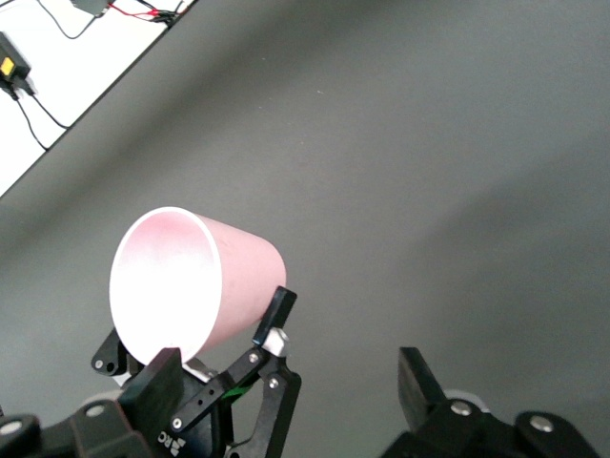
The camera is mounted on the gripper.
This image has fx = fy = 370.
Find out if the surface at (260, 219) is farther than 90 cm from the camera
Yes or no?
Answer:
no
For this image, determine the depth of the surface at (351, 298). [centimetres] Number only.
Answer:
60.9
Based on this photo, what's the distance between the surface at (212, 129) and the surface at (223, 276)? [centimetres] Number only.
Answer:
51.7
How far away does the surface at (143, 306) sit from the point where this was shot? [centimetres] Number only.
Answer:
20.5
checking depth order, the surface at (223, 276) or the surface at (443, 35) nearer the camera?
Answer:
surface at (223, 276)
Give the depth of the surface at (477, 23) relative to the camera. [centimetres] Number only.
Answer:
49.0
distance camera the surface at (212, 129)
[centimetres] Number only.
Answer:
63.5
